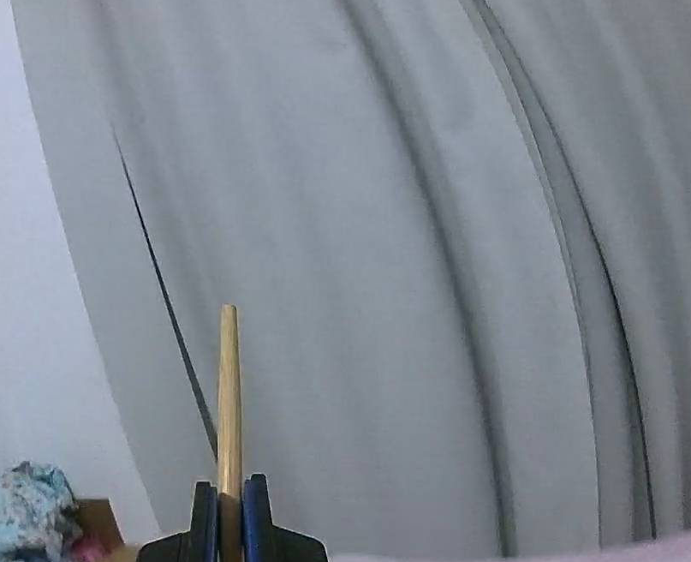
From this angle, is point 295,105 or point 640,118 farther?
point 295,105

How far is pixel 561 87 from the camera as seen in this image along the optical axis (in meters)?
0.905

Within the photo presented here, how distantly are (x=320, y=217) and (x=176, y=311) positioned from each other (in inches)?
21.24

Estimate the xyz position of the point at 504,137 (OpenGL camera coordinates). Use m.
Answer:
(0.311, 0.277, -0.956)

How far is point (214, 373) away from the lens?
1380mm

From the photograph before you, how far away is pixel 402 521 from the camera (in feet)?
3.606

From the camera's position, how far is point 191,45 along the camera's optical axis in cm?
125.6

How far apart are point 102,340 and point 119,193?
17.59 inches

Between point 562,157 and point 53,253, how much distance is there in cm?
120.2

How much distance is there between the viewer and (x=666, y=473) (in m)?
0.880

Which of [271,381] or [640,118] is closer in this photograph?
[640,118]

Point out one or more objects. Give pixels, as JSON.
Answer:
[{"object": "wooden chopstick", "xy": [229, 421]}]

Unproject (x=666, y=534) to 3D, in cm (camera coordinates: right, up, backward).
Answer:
(71.8, -47.5, -87.7)

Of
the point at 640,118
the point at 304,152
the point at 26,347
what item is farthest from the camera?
the point at 26,347

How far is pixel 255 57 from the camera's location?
117.7 cm

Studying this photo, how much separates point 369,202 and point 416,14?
424 millimetres

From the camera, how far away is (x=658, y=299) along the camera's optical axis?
2.922 ft

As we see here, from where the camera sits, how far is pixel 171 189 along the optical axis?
1.330 meters
